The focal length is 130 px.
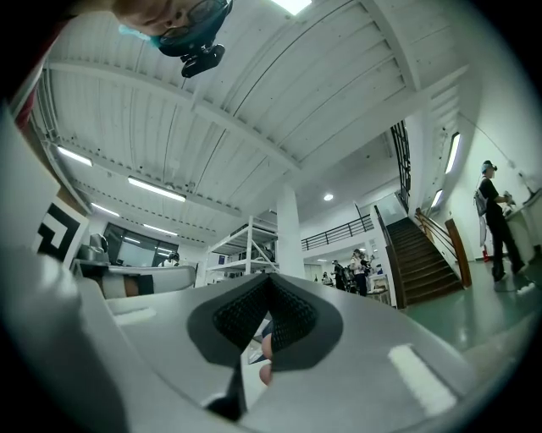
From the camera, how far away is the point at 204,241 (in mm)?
5106

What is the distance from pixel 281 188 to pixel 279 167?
0.354 metres

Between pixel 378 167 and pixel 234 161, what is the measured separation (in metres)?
6.706

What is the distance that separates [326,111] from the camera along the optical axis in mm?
1250

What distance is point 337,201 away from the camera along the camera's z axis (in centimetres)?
699.1

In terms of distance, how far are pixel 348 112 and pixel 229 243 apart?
2.701m

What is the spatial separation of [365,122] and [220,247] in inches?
122.72

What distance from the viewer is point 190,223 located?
12.220 feet

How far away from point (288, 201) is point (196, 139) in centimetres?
162.7

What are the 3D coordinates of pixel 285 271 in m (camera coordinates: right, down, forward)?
(0.176, 0.735, 1.479)

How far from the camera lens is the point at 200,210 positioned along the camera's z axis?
3100 millimetres

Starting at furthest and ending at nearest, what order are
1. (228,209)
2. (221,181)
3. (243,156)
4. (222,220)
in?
(222,220) > (228,209) > (221,181) > (243,156)

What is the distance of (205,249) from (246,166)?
4932mm

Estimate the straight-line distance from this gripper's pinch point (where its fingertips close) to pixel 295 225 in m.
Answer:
1.744

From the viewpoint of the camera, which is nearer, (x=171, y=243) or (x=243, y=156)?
(x=243, y=156)

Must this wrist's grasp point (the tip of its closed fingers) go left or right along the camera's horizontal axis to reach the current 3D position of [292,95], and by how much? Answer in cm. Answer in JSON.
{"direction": "right", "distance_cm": 24.0}

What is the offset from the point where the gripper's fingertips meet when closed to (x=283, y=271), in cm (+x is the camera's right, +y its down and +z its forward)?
(15.4, 68.5, 140.3)

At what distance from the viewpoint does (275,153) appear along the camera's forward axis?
1.603 m

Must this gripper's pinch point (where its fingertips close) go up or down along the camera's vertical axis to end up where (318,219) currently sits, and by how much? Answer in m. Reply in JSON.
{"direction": "down", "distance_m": 0.403}

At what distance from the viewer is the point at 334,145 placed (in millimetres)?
1541

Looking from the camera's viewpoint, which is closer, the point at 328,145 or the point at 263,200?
the point at 328,145

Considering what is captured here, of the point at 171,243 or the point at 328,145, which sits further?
the point at 171,243

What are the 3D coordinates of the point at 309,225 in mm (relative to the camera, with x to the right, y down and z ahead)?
(2373, 839, 7784)

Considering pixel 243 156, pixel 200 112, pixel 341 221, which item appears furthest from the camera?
pixel 341 221

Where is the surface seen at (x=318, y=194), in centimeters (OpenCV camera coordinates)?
(256.8, -94.1, 681.4)

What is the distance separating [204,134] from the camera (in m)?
1.468

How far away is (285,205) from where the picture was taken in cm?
190.0
